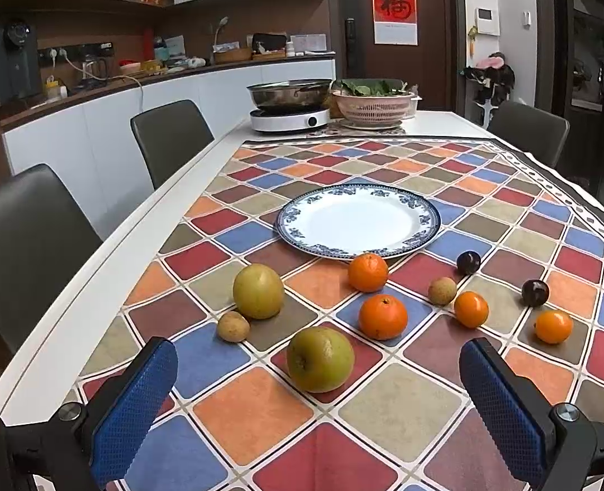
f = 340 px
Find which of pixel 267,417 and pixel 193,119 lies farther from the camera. pixel 193,119
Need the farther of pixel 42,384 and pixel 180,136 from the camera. pixel 180,136
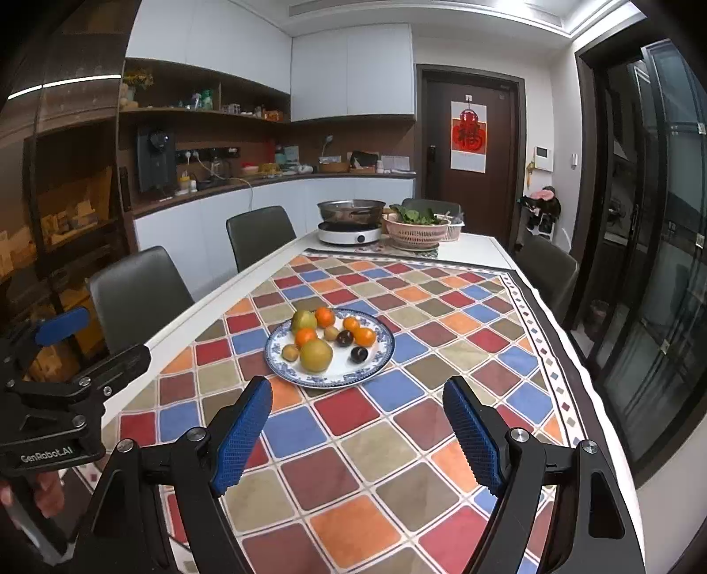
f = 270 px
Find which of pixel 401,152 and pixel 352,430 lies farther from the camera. pixel 401,152
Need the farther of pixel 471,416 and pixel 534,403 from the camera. pixel 534,403
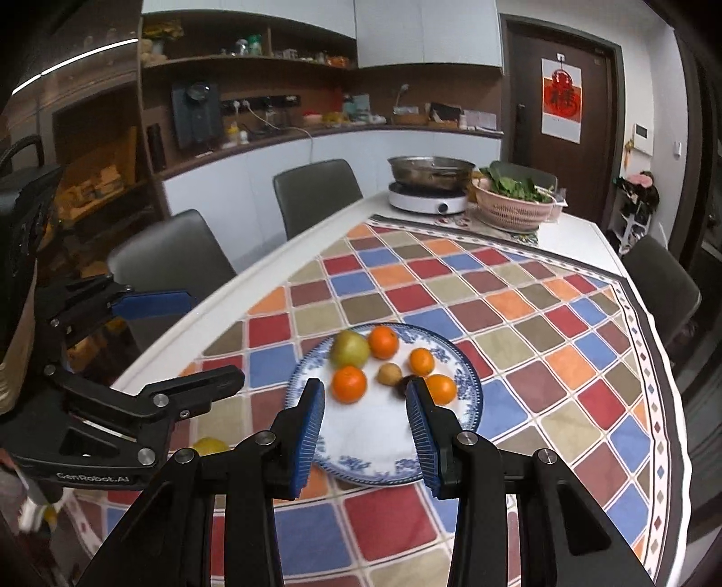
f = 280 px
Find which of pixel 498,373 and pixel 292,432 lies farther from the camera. pixel 498,373
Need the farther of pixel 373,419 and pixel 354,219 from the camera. pixel 354,219
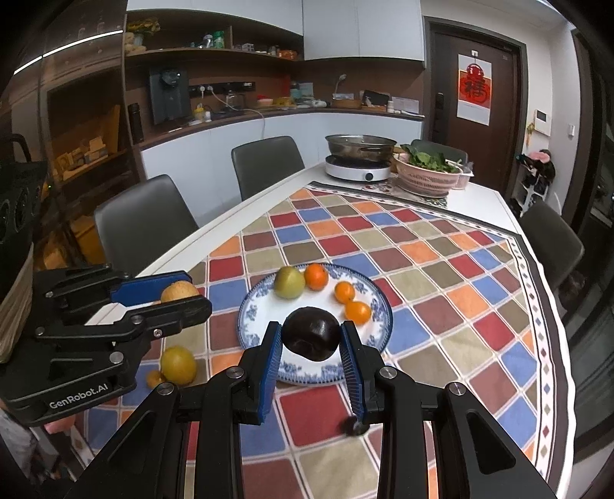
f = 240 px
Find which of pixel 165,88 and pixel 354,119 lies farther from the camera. pixel 354,119
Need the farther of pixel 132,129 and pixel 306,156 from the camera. pixel 306,156
